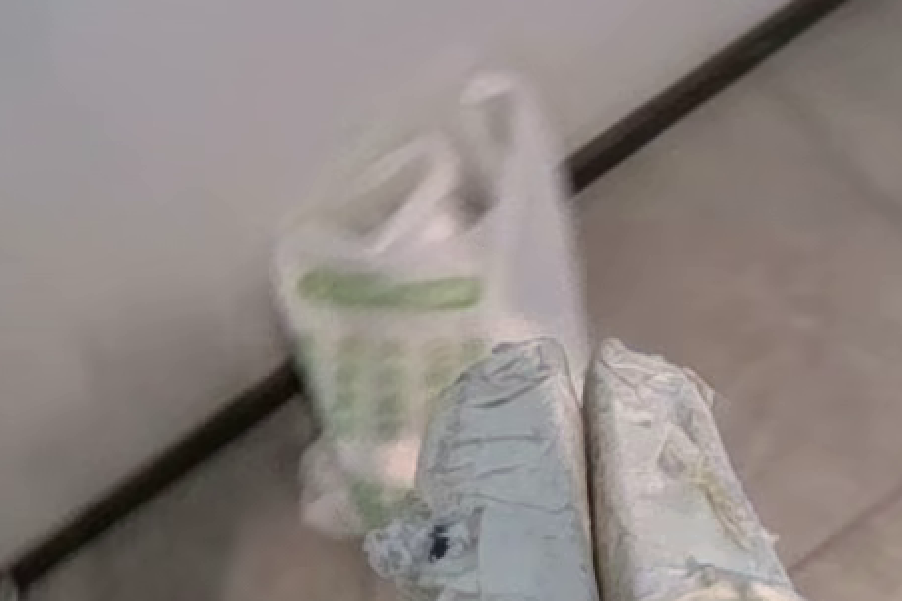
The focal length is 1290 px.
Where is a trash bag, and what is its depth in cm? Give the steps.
Pixel: (399, 317)
Endpoints: (280, 325), (584, 280)
Size in pixels = sqrt((584 - 280)**2 + (325 - 280)**2) = 307 px
Physical size ~ 21.5 cm
Depth = focal length * physical size / size in pixels = 1290 * 21.5 / 307 = 90.3 cm
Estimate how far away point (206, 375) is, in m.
0.987
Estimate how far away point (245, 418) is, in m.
1.074
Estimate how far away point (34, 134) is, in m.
0.655
